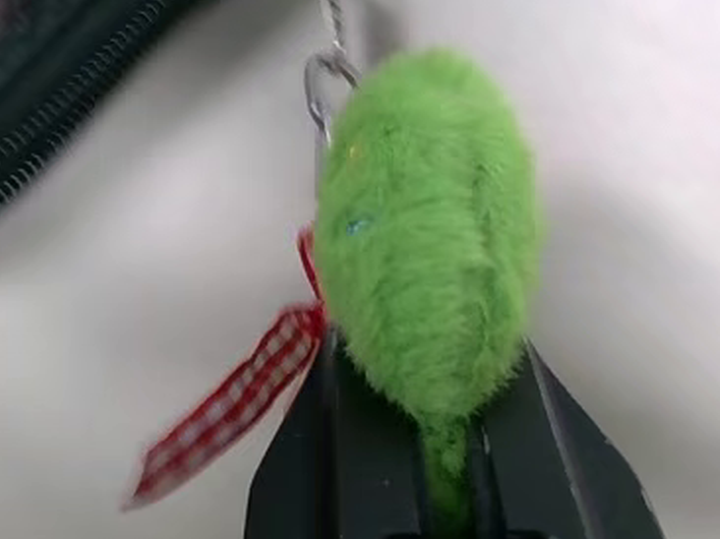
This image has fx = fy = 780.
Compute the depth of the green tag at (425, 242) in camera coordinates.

69 millimetres

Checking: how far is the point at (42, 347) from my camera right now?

136 millimetres

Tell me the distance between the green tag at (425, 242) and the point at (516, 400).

16 millimetres

